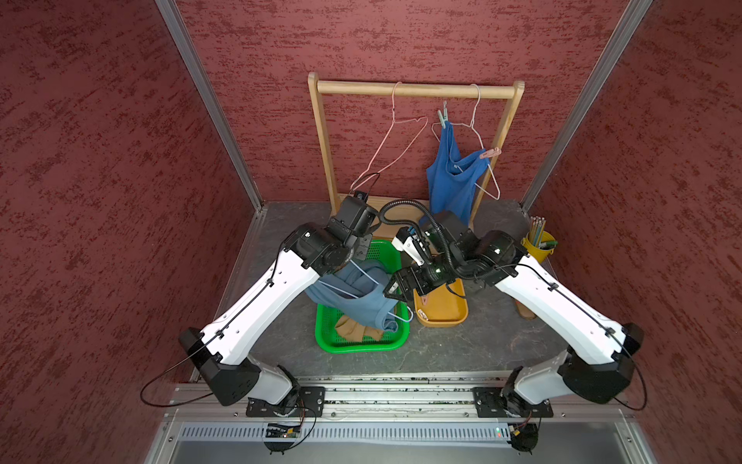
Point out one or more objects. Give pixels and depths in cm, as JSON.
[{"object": "white wire hanger", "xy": [497, 198], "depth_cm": 74.4}, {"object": "pink wire hanger", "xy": [425, 118], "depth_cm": 94.6}, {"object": "teal clothespin", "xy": [444, 120], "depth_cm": 86.7}, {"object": "pink clothespin", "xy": [494, 152], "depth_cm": 72.9}]
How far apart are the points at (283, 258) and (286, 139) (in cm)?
70.9
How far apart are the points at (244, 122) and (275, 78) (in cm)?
21.4
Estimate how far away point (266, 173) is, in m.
1.14
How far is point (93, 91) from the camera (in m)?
0.55
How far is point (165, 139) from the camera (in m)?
0.73
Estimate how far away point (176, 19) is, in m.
0.73
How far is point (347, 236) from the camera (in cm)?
49.8
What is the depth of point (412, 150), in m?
1.05
